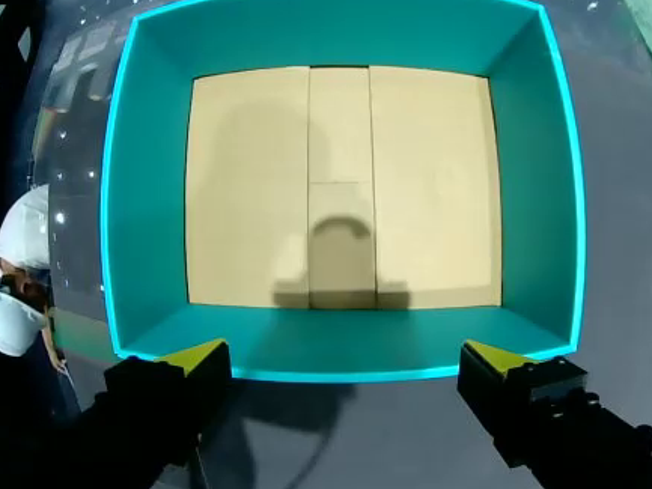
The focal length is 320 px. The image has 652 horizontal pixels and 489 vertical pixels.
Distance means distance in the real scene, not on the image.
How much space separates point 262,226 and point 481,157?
0.248m

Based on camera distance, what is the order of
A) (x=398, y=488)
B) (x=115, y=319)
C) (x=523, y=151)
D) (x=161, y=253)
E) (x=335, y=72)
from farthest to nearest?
(x=398, y=488) → (x=335, y=72) → (x=161, y=253) → (x=523, y=151) → (x=115, y=319)

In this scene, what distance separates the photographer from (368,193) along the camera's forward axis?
321mm

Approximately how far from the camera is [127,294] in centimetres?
22.9

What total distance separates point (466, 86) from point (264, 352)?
34.1 centimetres

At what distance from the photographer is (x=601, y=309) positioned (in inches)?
12.21

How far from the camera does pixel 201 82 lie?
327 millimetres

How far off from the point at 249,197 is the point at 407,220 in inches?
6.59

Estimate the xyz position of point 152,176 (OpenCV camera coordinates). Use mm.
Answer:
(-168, -63, 271)

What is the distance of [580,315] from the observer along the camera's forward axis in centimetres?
18.4

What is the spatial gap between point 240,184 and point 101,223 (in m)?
0.158

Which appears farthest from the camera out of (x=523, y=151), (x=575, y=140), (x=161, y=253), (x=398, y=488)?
(x=398, y=488)

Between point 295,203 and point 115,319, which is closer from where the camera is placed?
point 115,319

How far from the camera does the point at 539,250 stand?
23.8cm

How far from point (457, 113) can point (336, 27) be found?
161mm

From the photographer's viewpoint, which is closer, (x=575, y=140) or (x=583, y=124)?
(x=575, y=140)

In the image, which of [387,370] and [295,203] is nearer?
[387,370]

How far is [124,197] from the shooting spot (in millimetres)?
228

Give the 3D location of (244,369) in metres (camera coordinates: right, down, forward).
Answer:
(-0.057, 0.085, 0.201)

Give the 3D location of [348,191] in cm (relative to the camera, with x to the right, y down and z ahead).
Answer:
(2.3, -5.4, 32.3)

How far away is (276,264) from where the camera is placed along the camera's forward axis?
331 millimetres

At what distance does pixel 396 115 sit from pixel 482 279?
0.662ft

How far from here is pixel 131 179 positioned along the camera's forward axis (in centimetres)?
23.8
